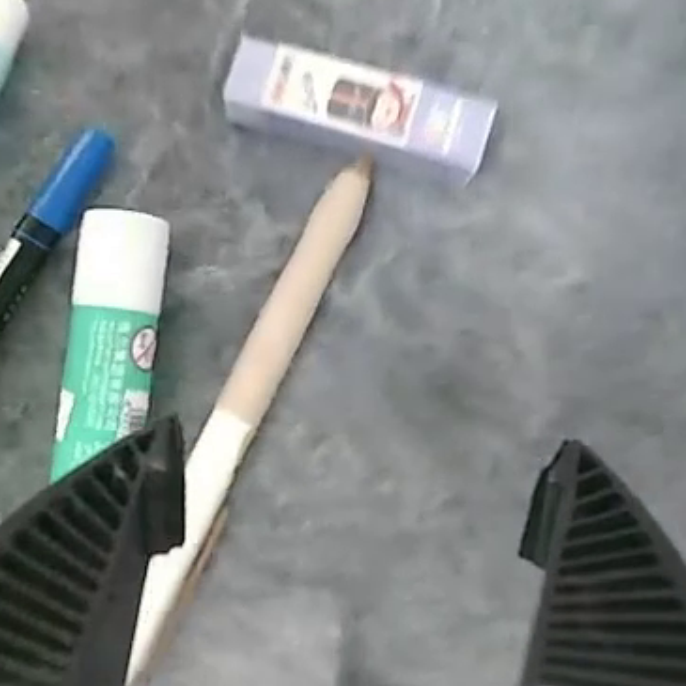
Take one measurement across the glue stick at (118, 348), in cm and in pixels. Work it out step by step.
Actual size ≈ 1.9 cm
Opposite edges: (66, 342), (154, 352)
Size in the image = √((154 - 66)² + (352 - 342)²) = 89 px
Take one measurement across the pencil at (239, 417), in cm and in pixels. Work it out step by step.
Actual size ≈ 1.1 cm
Opposite edges: (215, 406), (257, 425)
Size in the image = √((257 - 215)² + (425 - 406)²) = 46 px
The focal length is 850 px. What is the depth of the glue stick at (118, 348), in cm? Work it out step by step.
Depth = focal length · actual size / size in the image = 850 · 1.9 / 89 = 18.1 cm
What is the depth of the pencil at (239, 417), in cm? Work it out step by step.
Depth = focal length · actual size / size in the image = 850 · 1.1 / 46 = 20.3 cm
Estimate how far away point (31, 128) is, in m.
0.211
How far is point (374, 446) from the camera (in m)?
0.192
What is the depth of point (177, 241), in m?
0.204
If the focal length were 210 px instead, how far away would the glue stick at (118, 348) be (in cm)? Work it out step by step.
Depth = focal length · actual size / size in the image = 210 · 1.9 / 89 = 4.5 cm
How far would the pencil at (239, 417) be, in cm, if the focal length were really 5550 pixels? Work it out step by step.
Depth = focal length · actual size / size in the image = 5550 · 1.1 / 46 = 132.7 cm
